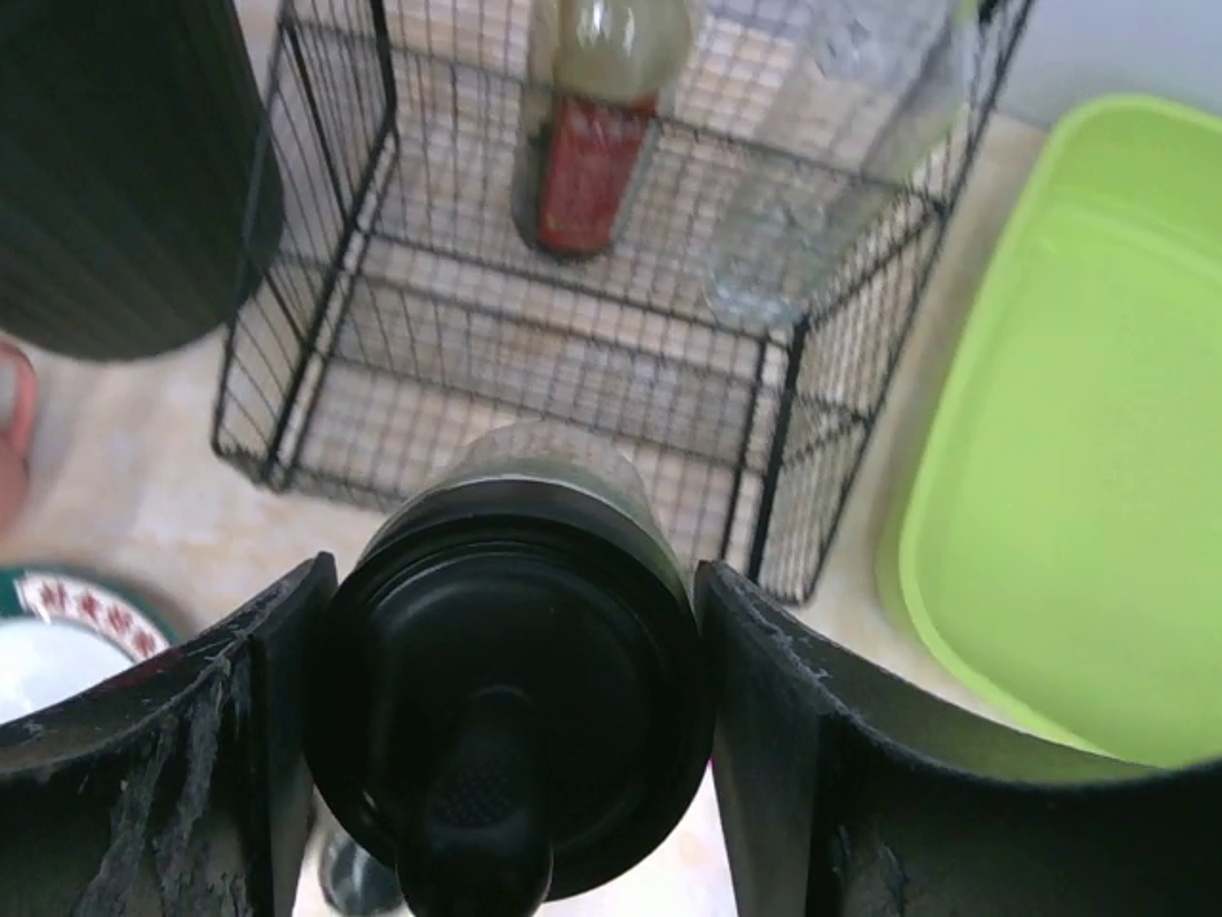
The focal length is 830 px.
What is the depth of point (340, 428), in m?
0.460
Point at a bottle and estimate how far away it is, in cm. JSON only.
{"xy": [608, 46], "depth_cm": 29.0}
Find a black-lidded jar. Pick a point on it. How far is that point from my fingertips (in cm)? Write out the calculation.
Where the fingertips would meet: at (517, 578), depth ≈ 14.9 cm
Black-lidded jar: at (512, 711), depth ≈ 11.2 cm
Ahead = object depth - fingertip depth = 11.2 - 14.9 = -3.7 cm
Right of the fingertips ≈ 0.0 cm
Down from the fingertips ≈ 1.3 cm
Distance = √(ahead² + right² + down²) = √((-3.7)² + 0.0² + 1.3²) = 3.9 cm
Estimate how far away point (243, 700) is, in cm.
9.4
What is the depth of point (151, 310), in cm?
40.5
